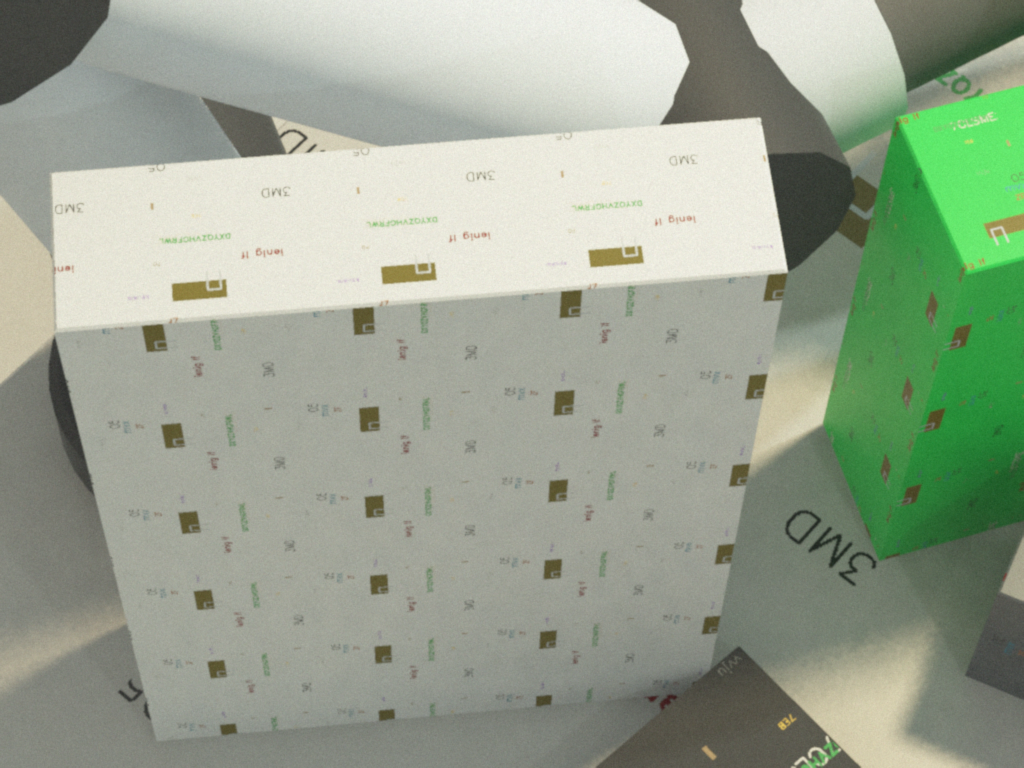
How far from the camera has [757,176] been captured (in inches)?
30.41

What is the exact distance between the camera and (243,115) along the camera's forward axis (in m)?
0.970

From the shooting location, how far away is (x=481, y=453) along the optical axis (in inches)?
32.75

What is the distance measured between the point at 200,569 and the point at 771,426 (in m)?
0.271

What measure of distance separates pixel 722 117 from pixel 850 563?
21.1 cm

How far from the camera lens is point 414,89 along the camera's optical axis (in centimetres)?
84.4

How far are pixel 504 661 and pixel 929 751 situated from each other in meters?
0.158

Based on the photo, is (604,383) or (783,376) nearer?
(604,383)

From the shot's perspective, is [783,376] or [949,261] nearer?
[949,261]

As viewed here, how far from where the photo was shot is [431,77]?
0.844 m

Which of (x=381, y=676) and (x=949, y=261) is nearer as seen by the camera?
(x=949, y=261)

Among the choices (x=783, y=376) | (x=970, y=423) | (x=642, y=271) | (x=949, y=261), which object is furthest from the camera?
(x=783, y=376)

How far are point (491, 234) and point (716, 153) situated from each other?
6.7 cm

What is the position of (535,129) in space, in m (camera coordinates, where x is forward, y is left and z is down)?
(0.877, -0.007, -0.079)

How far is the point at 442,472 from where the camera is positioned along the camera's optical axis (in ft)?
2.756

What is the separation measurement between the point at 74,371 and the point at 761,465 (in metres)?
0.361

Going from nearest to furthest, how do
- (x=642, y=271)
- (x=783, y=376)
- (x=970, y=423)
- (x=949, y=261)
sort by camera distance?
(x=642, y=271)
(x=949, y=261)
(x=970, y=423)
(x=783, y=376)

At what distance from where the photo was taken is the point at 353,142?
112.3 centimetres

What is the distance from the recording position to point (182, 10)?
2.580 feet

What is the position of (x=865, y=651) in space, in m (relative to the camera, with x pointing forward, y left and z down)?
(1.020, -0.127, 0.096)

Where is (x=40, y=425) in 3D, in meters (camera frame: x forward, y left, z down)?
(1.059, 0.176, 0.016)

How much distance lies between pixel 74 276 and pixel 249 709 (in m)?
0.270

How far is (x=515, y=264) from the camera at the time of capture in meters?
0.758
